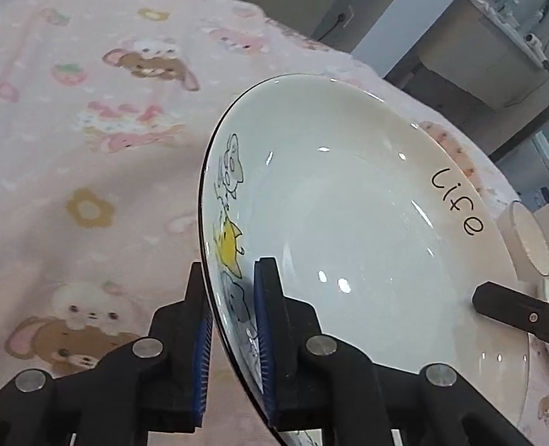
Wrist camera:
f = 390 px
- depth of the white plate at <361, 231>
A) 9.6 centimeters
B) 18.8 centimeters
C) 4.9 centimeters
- B) 18.8 centimeters
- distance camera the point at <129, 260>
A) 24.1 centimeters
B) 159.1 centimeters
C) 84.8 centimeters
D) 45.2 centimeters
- A) 24.1 centimeters
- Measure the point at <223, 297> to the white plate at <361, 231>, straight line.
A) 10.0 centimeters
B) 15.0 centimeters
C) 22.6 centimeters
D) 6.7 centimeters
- A) 10.0 centimeters
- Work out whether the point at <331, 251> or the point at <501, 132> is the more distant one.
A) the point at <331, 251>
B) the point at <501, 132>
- B) the point at <501, 132>
